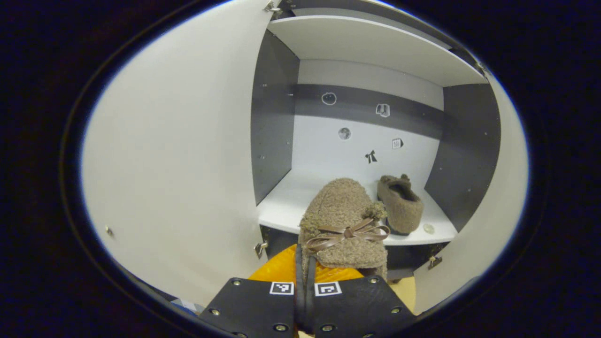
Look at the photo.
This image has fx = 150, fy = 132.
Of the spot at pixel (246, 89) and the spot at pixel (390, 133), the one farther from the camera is the spot at pixel (390, 133).
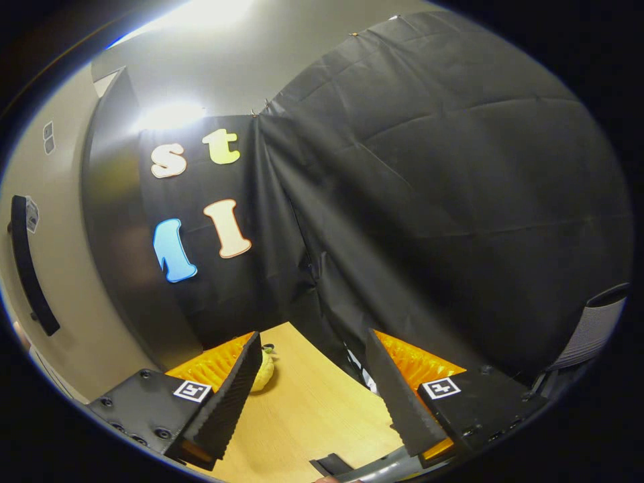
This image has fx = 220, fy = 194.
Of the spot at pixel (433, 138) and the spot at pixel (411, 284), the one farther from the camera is the spot at pixel (411, 284).
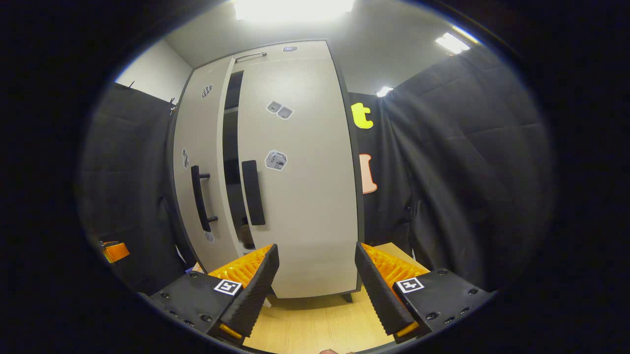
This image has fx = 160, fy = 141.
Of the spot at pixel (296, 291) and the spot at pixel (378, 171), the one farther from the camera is the spot at pixel (378, 171).
